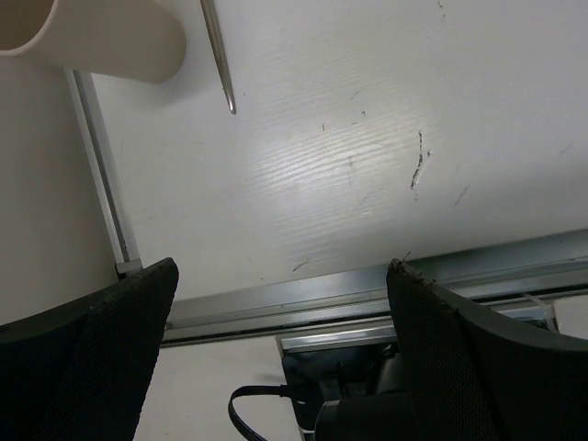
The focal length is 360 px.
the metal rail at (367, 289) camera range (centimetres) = 28.2
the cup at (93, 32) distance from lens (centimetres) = 21.4
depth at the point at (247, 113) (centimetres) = 29.0
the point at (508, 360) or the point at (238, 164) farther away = point at (238, 164)
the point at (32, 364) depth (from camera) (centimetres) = 6.7
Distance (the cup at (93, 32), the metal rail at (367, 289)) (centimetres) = 25.3
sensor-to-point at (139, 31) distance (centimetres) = 24.8
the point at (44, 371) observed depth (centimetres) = 7.1
